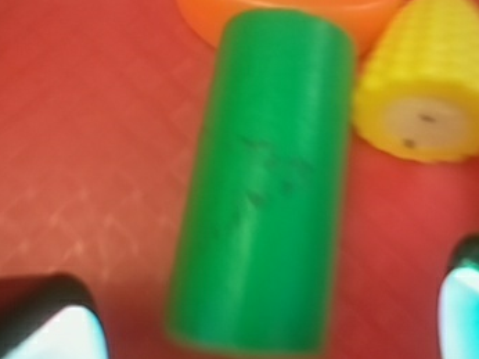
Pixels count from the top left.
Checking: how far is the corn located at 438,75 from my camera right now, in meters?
0.090 m.
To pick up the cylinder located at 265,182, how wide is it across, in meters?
0.028 m.
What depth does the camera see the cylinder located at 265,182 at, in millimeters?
83 mm.
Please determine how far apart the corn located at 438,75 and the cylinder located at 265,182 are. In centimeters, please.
4.0 cm.
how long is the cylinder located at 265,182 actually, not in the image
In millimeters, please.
67 mm.
